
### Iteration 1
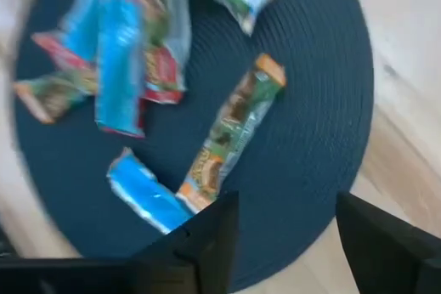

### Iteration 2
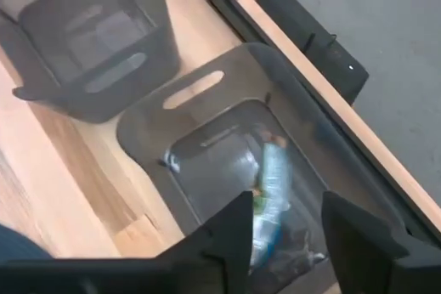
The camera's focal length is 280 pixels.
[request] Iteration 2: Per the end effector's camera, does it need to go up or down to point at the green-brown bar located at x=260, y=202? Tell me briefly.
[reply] Direction: down.
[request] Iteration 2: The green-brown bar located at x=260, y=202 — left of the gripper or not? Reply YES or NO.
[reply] YES.
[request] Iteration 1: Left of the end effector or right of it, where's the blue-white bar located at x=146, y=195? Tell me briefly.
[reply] Going by the photo, left.
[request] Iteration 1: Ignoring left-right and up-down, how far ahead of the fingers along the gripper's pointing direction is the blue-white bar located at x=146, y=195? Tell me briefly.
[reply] 11.1 cm forward.
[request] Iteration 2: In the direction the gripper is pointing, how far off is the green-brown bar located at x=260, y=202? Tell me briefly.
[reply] Estimated 11.4 cm.
